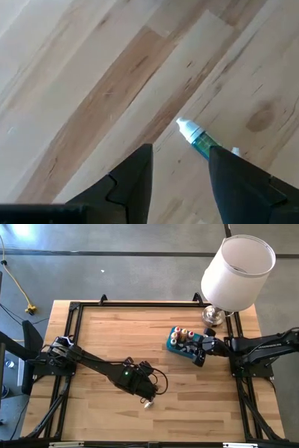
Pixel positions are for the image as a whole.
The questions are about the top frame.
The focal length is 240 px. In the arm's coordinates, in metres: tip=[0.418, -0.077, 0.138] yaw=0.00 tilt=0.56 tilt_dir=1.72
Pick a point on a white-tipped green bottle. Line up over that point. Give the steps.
White-tipped green bottle: pixel (198, 137)
Where the gripper would land: (186, 161)
Gap right in the picture: about 0.011 m
Gap up in the picture: about 0.021 m
Picture right, in the arm's axes = (cos(yaw), sin(yaw)) = (cos(0.00), sin(0.00)) = (1.000, 0.000)
Picture up, in the arm's axes = (-sin(yaw), cos(yaw)) = (0.000, 1.000)
Move = gap right * picture right + gap up * picture up = 0.011 * (1.000, 0.000) + 0.021 * (0.000, 1.000) = (0.011, 0.021) m
Target = tip + move = (0.418, -0.077) + (0.011, 0.021) = (0.429, -0.056) m
Length of the move = sqrt(0.011^2 + 0.021^2) = 0.024 m
Lined up before moving (within 0.02 m)? 0.024 >= 0.02, so no
